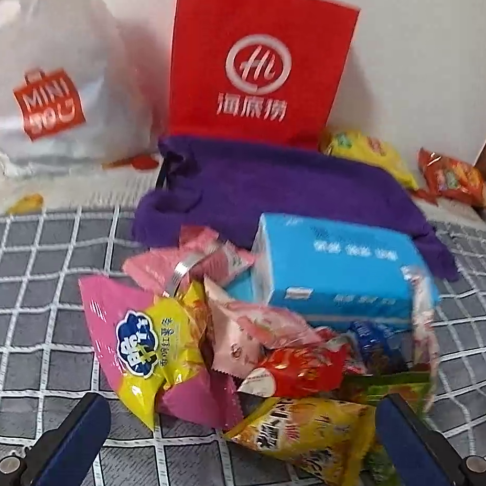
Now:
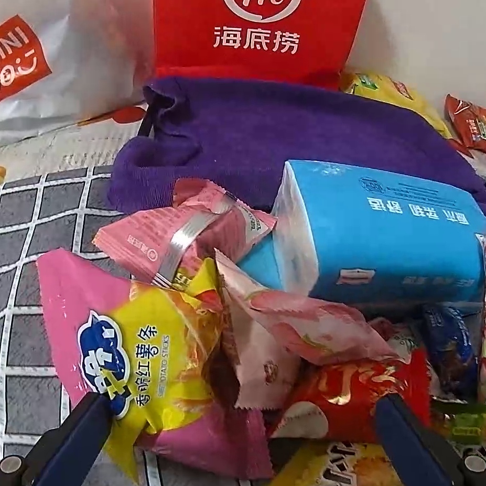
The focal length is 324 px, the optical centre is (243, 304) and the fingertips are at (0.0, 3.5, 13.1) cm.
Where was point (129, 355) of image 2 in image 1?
[157, 334]
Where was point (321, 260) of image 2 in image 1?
[275, 284]
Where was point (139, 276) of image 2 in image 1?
[155, 290]
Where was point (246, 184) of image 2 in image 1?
[235, 229]
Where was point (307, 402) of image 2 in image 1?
[260, 368]
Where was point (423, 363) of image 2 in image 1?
[350, 355]
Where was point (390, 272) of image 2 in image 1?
[324, 292]
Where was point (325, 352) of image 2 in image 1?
[274, 339]
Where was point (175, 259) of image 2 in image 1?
[176, 282]
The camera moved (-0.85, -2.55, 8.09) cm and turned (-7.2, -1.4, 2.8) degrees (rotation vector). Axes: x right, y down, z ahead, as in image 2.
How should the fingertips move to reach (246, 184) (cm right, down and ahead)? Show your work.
In image 1: (235, 229)
Lens distortion: small
Corrected for the turn = (235, 229) rotated by (7.2, 1.4, -2.8) degrees = (238, 185)
Parallax in x = 238 - 246 = -8 px, too small to triangulate
Depth by eye ≈ 20.2 cm
Right of the camera ≈ 0.2 cm
Down from the camera ≈ -7.8 cm
Offset = (right, down, depth) - fingertips = (0.2, -7.8, 20.2) - (0.0, 3.5, 13.1) = (0.2, -11.3, 7.1) cm
Would closing now pinch that exact spot? no
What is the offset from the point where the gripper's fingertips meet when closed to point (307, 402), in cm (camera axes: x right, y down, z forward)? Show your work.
In image 1: (260, 368)
Lens distortion: small
Corrected for the turn = (260, 368) rotated by (7.2, 1.4, -2.8) degrees = (270, 326)
Parallax in y = 326 - 402 = -76 px
Pixels from centre = 326 - 304 = 22 px
Depth = (focal length * move down - pixels from centre * move ahead) / parallax = (324 * (-2.55) - 22 * 8.09) / (-76) = (-826.2 - 177.98) / (-76) = -1004.18 / (-76) = 13.2 cm
Right of the camera ≈ 2.7 cm
Down from the camera ≈ 4.2 cm
Offset = (right, down, depth) - fingertips = (2.7, 4.2, 13.2) - (0.0, 3.5, 13.1) = (2.7, 0.7, 0.1) cm
Would closing now pinch that exact spot? maybe
